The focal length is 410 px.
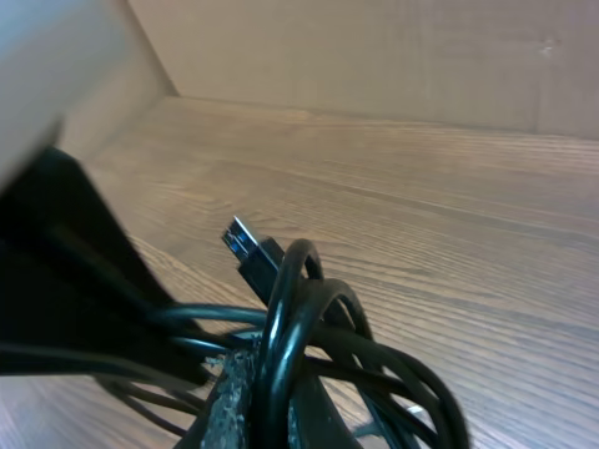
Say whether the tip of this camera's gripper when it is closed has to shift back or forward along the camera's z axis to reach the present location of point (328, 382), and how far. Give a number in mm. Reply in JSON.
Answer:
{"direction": "forward", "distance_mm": 307}

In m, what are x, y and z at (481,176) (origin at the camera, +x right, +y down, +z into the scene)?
(0.229, -0.061, 0.521)

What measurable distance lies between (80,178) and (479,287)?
40.6 cm

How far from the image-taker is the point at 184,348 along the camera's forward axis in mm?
119

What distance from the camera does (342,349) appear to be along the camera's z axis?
108 mm

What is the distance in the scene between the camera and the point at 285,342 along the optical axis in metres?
0.083

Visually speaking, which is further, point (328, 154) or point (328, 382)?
point (328, 154)

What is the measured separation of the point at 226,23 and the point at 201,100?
25.9 cm

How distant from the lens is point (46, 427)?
0.469 m

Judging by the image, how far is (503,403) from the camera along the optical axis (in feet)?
1.124

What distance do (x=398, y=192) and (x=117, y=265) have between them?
18.83 inches

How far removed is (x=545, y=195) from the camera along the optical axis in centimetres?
47.1

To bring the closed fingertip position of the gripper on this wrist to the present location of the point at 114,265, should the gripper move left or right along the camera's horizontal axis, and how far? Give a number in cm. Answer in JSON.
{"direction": "left", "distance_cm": 4.5}

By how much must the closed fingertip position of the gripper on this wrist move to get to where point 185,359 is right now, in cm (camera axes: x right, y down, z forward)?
(-3.0, 0.6, 2.5)

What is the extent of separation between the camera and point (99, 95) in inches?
37.14

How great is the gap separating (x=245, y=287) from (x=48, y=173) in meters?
0.433

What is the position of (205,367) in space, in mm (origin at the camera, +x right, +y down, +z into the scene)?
(-30, 46, 129)

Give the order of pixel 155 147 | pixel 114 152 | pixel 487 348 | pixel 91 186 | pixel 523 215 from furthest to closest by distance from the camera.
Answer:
pixel 114 152 → pixel 155 147 → pixel 523 215 → pixel 487 348 → pixel 91 186

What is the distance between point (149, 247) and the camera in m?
0.641

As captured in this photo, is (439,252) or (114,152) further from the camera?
(114,152)

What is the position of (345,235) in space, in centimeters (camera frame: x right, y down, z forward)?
(5.8, 1.4, 52.5)

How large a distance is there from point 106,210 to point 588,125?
1.873ft

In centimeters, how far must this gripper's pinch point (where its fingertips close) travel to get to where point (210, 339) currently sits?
3.4

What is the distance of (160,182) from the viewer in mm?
768

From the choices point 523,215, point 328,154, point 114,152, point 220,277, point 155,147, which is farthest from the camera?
point 114,152

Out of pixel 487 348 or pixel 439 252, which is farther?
pixel 439 252

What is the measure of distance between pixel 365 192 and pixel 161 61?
0.689 meters
